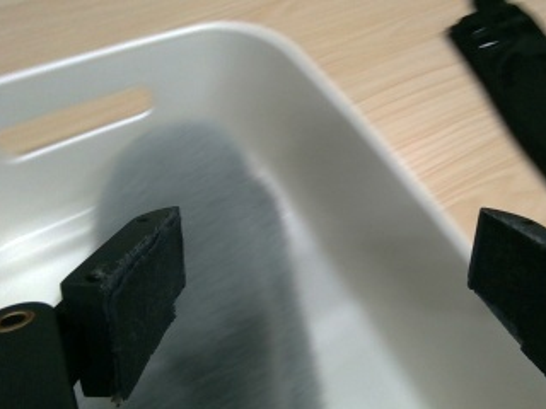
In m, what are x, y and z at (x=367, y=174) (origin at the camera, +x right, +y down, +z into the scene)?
(0.046, -0.014, 0.176)

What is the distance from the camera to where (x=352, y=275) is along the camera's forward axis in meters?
0.217

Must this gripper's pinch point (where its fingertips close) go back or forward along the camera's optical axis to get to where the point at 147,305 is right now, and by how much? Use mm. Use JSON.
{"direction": "back", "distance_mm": 38}

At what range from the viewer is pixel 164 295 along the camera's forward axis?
0.269 ft

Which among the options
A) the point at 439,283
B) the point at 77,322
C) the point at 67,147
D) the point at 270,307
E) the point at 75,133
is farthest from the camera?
the point at 75,133

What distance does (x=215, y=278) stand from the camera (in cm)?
21.6

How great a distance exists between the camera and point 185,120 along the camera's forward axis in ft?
0.697

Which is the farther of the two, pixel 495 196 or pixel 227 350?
pixel 495 196

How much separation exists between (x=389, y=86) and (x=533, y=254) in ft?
0.843

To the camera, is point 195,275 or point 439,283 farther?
point 195,275

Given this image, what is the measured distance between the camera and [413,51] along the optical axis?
0.320 meters

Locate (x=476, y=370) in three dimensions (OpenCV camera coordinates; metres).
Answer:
(0.094, 0.077, 0.164)

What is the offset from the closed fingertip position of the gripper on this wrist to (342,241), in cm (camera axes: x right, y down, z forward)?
(2.5, 1.4, 10.6)

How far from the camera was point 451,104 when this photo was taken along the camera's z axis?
0.967 ft

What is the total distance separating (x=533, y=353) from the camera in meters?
0.072

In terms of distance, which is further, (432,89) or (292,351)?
(432,89)

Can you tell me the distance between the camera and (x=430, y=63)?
1.034 ft

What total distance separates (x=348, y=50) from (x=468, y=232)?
7.13 inches

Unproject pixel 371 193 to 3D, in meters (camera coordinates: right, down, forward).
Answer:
(0.049, -0.005, 0.181)

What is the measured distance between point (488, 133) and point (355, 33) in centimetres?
14.4

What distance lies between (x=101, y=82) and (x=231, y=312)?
133 mm

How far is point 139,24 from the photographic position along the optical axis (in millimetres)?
308

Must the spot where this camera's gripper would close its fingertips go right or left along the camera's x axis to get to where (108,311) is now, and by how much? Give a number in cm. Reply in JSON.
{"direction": "left", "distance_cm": 4.4}

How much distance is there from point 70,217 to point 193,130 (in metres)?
0.090

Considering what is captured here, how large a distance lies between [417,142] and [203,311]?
0.194m

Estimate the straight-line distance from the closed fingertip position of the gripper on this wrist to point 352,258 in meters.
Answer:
0.110

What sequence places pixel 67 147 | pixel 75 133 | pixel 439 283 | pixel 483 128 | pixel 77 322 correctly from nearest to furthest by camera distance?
1. pixel 77 322
2. pixel 439 283
3. pixel 67 147
4. pixel 75 133
5. pixel 483 128
